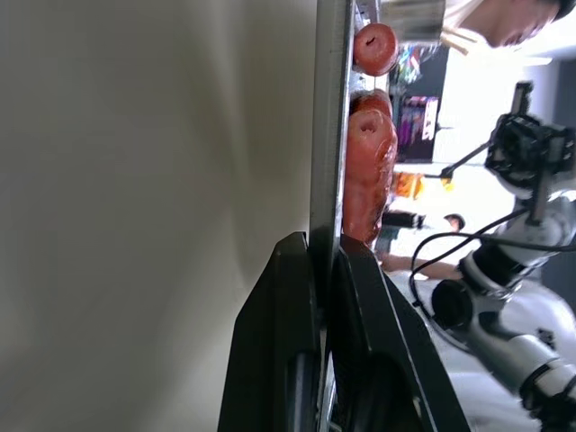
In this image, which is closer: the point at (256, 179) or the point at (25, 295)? The point at (25, 295) sits closer.
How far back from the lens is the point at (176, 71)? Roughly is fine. Close to 89 mm.
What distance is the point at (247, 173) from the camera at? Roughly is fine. 124 mm.
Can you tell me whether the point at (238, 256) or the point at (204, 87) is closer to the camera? Looks like the point at (204, 87).
